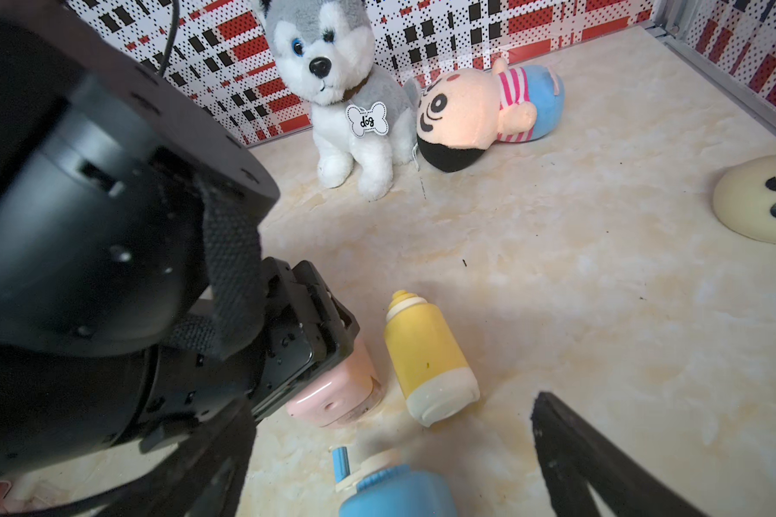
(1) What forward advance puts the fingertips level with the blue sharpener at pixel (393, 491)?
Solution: Around 24 mm
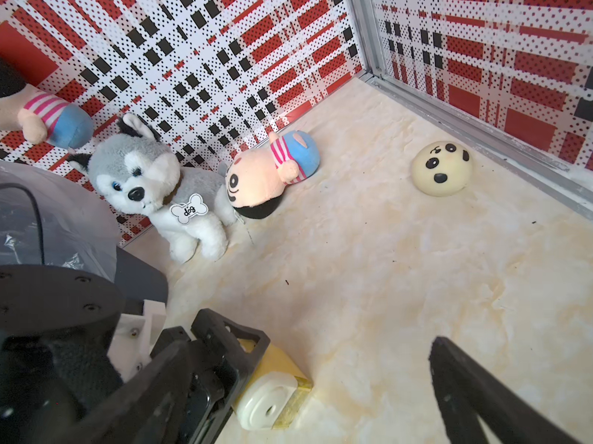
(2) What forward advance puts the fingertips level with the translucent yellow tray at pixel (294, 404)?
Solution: Around 81 mm
